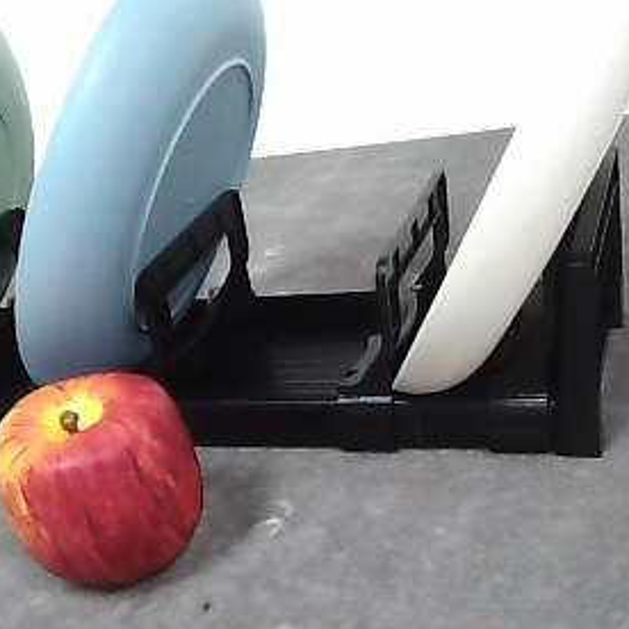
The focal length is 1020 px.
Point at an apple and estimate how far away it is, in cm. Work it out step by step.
Location: (94, 463)
Opposite edges: (65, 378), (132, 579)
Size in pixels = sqrt((132 - 65)^2 + (579 - 378)^2) = 212 px
Physical size: about 7.4 cm
Depth = focal length * physical size / size in pixels = 1020 * 7.4 / 212 = 35.6 cm
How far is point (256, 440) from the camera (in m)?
0.43
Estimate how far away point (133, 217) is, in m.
0.38
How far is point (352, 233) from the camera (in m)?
0.62
